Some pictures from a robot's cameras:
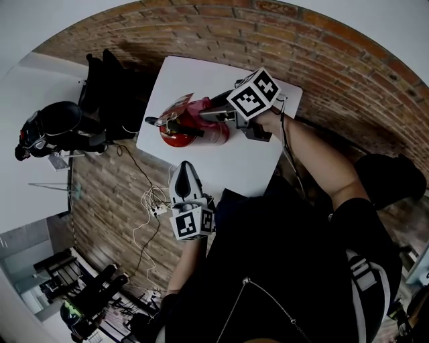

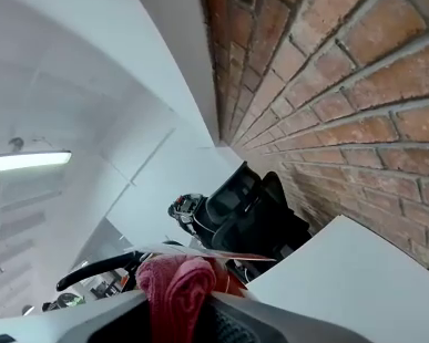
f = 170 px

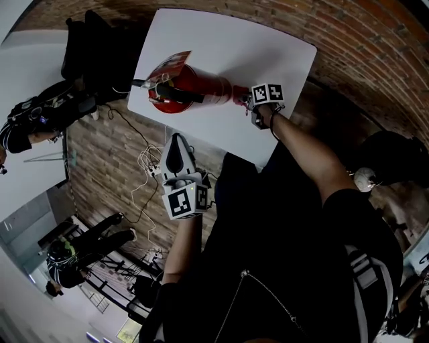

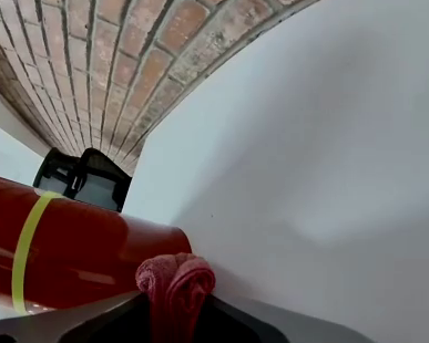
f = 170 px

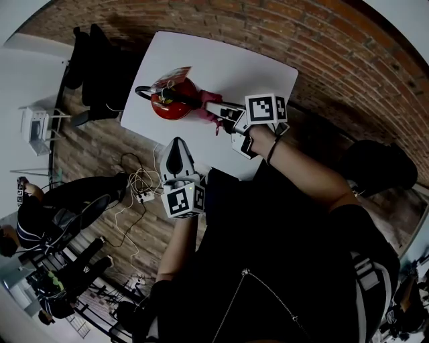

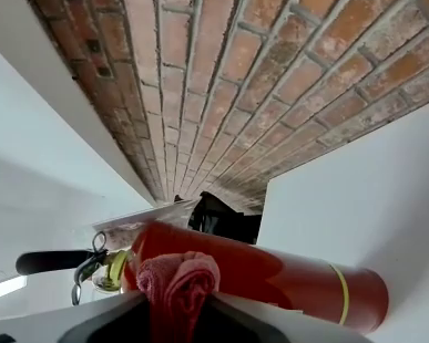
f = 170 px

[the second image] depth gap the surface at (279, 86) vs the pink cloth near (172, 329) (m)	0.3
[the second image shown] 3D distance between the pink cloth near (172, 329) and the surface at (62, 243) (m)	4.4
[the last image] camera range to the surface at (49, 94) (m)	0.2
